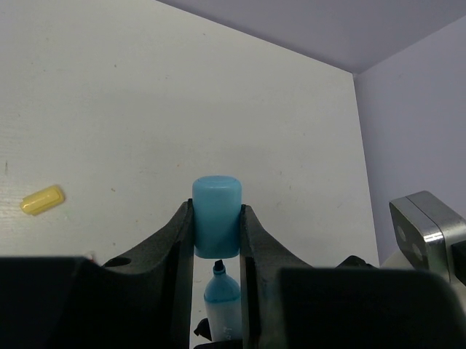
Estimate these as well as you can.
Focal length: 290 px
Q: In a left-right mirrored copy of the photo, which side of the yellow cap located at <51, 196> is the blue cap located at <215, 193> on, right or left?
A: left
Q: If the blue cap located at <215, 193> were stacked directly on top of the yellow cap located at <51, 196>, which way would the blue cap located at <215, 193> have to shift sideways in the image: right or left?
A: left
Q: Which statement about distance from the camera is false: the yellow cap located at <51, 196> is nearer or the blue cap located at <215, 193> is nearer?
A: the yellow cap is nearer
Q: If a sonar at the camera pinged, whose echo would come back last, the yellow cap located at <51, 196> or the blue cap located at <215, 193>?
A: the yellow cap
